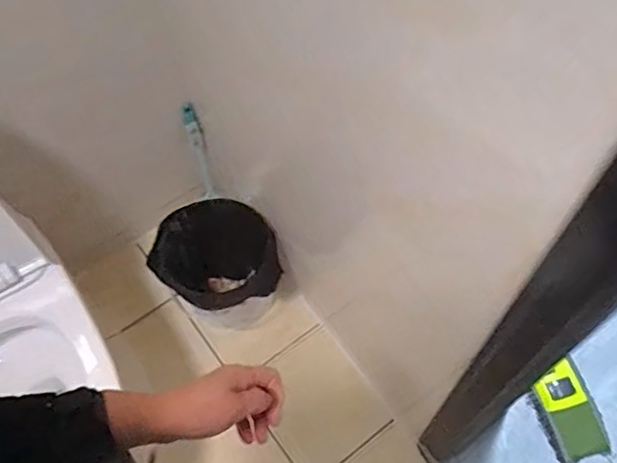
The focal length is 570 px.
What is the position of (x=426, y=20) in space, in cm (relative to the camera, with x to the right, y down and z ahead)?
(21.8, -38.8, 105.5)

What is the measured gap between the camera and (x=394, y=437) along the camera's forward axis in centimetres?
132.4

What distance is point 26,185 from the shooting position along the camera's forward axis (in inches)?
46.15

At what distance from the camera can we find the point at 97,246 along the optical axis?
1391 mm

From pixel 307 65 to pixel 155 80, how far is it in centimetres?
30.5

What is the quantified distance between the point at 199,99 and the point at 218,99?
0.148ft

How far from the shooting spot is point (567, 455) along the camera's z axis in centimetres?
122.8

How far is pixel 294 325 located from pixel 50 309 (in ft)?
1.912

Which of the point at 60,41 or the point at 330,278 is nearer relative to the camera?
the point at 60,41

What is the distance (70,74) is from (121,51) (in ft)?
0.351

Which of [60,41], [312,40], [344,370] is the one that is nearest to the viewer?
[60,41]

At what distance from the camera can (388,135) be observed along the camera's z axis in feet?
4.090

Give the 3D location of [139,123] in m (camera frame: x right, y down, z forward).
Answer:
(-0.369, -0.236, 1.284)

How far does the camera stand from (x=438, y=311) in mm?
1379

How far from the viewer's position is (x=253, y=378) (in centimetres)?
51.2

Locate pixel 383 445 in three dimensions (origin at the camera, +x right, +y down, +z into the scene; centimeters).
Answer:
(17.7, 50.2, 132.2)

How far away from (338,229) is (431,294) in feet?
0.916

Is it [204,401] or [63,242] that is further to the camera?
[63,242]

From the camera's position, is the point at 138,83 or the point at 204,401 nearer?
the point at 204,401

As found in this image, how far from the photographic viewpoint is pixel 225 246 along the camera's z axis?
1.346m

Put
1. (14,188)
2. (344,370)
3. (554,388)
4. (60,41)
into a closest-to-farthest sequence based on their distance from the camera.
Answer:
(60,41) → (14,188) → (554,388) → (344,370)

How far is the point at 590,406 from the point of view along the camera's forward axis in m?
1.276

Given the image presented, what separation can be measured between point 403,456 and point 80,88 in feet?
3.410
